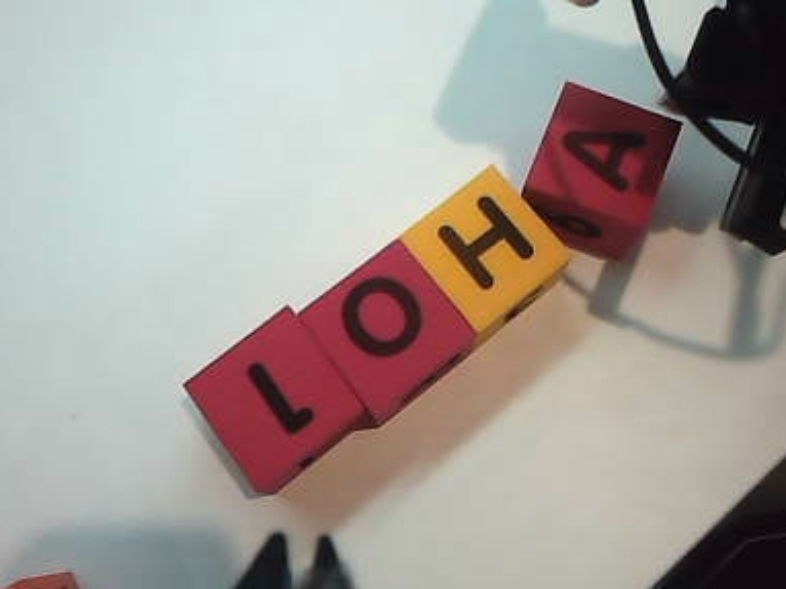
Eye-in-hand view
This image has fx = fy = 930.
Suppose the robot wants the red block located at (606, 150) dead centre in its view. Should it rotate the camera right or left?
right
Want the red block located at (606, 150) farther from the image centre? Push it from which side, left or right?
left
